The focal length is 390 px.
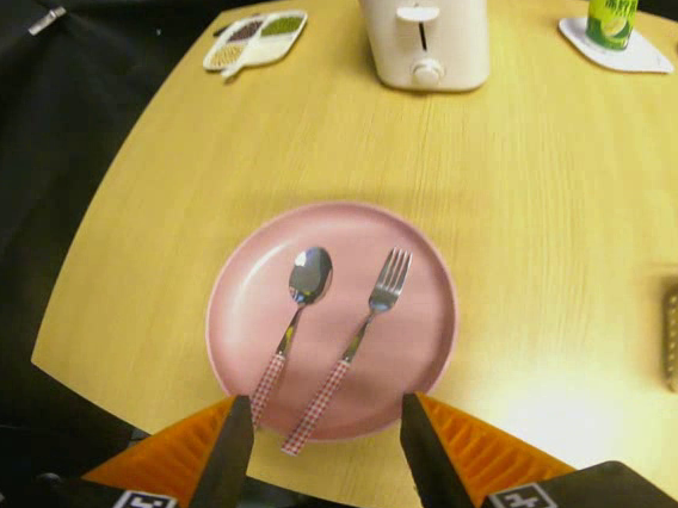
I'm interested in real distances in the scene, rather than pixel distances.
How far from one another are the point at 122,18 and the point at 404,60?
2.375 feet

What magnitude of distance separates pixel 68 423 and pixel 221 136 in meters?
0.94

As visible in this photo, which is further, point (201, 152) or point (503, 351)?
point (201, 152)

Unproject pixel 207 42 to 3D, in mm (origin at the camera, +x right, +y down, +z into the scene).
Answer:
(-252, -473, 625)

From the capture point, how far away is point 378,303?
304 mm

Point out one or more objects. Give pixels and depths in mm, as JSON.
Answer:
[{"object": "divided snack dish", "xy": [256, 41], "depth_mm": 539}, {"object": "white toaster", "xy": [424, 16], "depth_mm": 284}, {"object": "fork", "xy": [355, 344], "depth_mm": 291}, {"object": "pink plate", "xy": [258, 349], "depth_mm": 312}, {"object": "spoon", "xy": [297, 316], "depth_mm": 318}, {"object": "wooden table", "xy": [532, 190], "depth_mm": 318}]

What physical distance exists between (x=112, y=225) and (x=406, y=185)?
37.8cm

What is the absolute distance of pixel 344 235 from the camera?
34.0 centimetres

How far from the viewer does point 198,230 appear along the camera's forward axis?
1.334 feet

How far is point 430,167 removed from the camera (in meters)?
0.36

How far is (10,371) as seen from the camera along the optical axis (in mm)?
636

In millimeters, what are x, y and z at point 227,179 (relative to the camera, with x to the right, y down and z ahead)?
(-128, -98, 430)

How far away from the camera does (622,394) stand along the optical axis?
0.698 ft

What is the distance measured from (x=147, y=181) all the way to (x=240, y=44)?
0.31 meters

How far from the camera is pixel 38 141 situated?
65.6 cm

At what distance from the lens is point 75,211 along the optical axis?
76.6 centimetres

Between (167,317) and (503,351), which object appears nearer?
(503,351)

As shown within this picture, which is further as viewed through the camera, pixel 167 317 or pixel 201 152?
pixel 201 152
